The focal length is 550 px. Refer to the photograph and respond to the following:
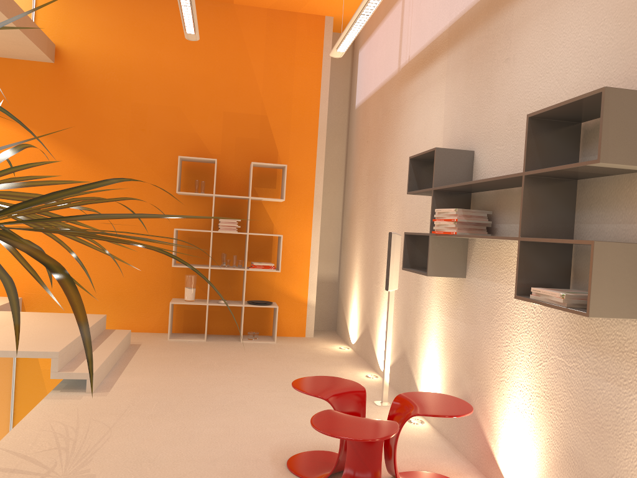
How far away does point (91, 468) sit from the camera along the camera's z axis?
2840 millimetres

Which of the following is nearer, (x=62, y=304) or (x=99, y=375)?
(x=99, y=375)

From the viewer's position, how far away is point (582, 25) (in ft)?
7.95

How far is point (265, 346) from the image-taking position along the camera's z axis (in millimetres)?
5998

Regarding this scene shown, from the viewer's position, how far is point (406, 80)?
481 cm

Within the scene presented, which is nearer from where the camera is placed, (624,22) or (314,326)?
(624,22)

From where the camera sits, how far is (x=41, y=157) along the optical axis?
19.9 ft

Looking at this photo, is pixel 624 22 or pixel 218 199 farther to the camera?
pixel 218 199

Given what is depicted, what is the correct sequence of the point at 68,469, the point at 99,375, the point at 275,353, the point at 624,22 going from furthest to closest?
the point at 275,353
the point at 99,375
the point at 68,469
the point at 624,22

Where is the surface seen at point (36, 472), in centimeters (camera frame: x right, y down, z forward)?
(-141, 117, 276)

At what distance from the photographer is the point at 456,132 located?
369 centimetres

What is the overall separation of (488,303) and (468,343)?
0.34 m

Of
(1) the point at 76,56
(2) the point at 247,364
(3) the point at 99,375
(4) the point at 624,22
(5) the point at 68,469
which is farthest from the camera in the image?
(1) the point at 76,56

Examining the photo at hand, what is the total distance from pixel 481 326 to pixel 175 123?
4449 mm

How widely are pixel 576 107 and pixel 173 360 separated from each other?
4168 millimetres

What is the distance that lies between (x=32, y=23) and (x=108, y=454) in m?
4.33

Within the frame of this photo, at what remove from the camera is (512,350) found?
2833mm

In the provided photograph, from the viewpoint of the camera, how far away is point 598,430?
2.17m

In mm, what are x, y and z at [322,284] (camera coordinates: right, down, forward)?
(53, 586, 7171)

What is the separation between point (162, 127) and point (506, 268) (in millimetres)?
4579

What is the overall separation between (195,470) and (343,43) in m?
3.28

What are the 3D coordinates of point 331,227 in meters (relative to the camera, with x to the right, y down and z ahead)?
(0.17, -0.15, 7.17)

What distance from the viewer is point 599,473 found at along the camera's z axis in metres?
2.15
